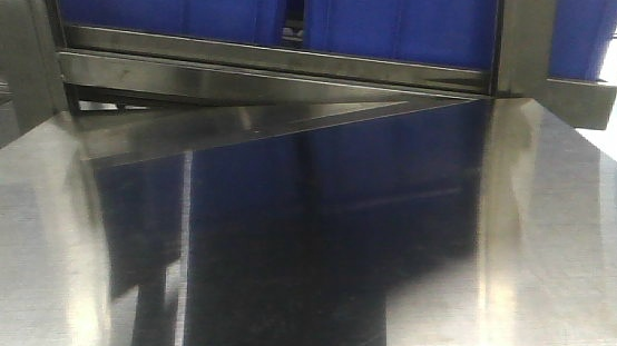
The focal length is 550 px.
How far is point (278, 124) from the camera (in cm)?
74.5
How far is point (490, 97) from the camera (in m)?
0.779
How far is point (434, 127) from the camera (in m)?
0.836
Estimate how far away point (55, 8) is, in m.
0.694
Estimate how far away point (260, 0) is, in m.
0.772
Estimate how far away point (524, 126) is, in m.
0.750
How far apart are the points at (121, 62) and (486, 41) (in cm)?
49.9
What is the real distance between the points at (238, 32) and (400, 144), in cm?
28.9
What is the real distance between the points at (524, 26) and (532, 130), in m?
0.141
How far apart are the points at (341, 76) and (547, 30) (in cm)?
27.9
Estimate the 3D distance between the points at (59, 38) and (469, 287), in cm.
62.5
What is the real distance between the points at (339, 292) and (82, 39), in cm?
58.7
